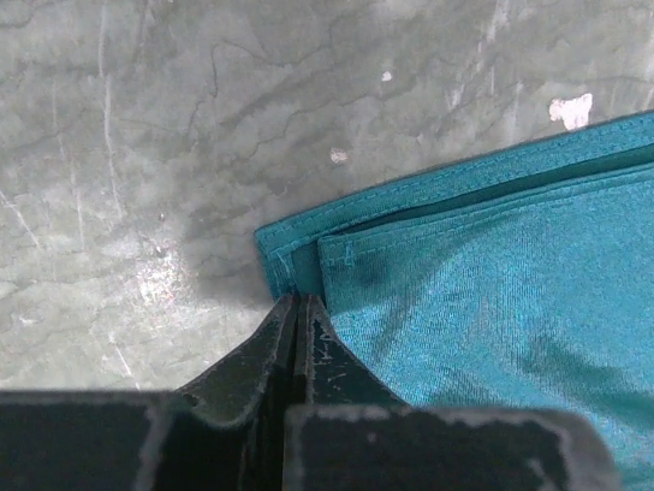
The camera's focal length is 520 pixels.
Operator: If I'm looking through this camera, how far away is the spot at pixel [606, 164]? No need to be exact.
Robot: 15 centimeters.
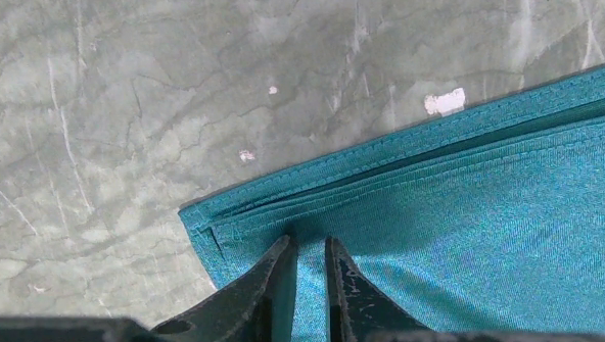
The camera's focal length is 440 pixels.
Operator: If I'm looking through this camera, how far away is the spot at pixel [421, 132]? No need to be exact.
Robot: 13 centimeters.
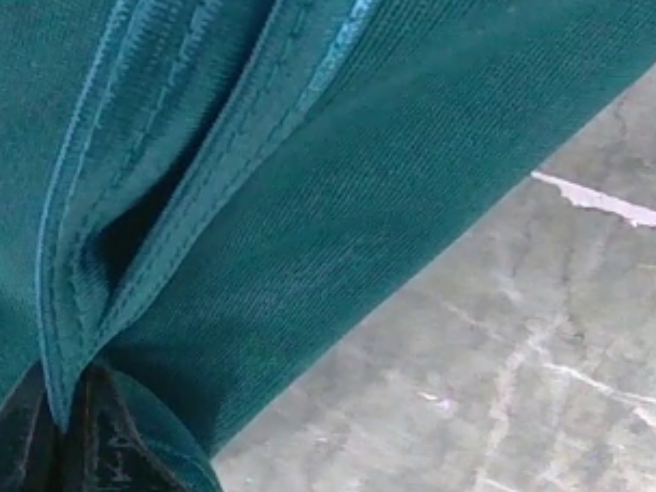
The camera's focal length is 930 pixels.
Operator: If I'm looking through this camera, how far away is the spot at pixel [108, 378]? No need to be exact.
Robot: 13 centimeters.
